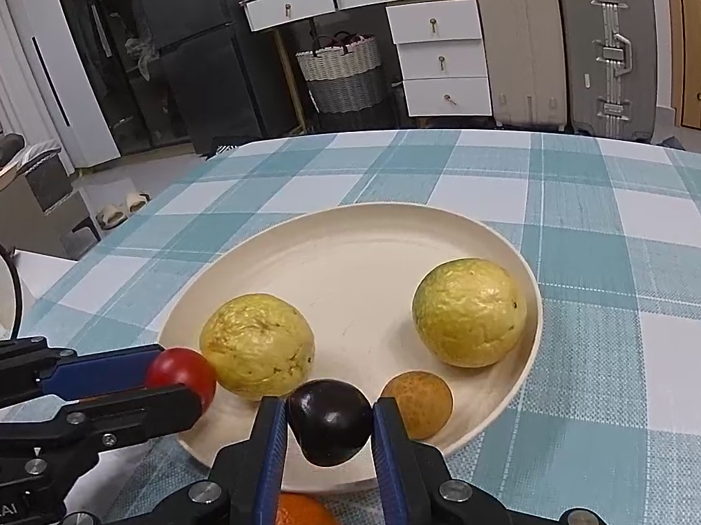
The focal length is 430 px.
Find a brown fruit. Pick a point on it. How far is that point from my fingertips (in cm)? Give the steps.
Where the fingertips would meet: at (330, 425), depth ≈ 12.9 cm
Brown fruit: at (424, 396), depth ≈ 16.5 cm
Ahead = object depth − fingertip depth = 16.5 − 12.9 = 3.6 cm
Right of the fingertips ≈ 3.8 cm
Down from the fingertips ≈ -0.1 cm
Straight-line distance = √(ahead² + right² + down²) = √(3.6² + 3.8² + (-0.1)²) = 5.2 cm
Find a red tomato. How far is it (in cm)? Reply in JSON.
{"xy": [178, 365], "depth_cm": 17.0}
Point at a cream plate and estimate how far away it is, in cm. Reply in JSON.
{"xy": [350, 265], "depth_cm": 28.5}
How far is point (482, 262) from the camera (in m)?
0.18
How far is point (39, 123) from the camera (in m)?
2.73
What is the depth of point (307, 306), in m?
0.27
